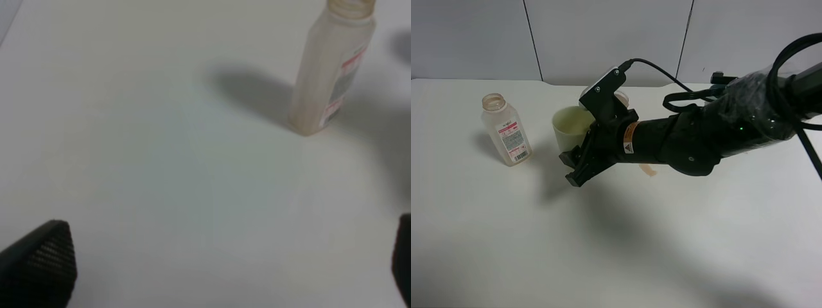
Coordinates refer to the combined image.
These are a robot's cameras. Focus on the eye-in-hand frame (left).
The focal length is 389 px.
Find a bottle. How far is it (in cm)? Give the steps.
Pixel: (331, 71)
Opposite edges: (304, 51), (354, 75)
Size in the image = sqrt((354 - 304)^2 + (75 - 51)^2) = 55 px
Real size: about 5.3 cm
Distance = focal length * real size / size in the image = 389 * 5.3 / 55 = 37.5 cm
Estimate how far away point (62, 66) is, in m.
0.481
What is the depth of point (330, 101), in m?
0.376
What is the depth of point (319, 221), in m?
0.348
